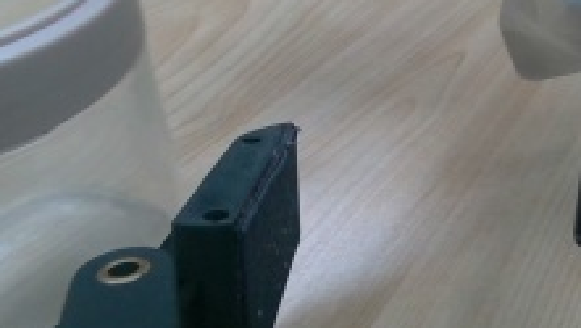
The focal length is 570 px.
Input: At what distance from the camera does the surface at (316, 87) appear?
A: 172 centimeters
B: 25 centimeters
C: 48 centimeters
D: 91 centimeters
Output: B
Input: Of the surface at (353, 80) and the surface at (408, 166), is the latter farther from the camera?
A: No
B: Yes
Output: A
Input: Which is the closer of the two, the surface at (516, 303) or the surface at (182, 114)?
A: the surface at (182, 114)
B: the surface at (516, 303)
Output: B
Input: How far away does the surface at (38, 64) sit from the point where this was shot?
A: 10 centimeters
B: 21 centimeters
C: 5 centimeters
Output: A
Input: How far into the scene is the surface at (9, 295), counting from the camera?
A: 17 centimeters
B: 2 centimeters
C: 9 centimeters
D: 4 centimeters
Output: A
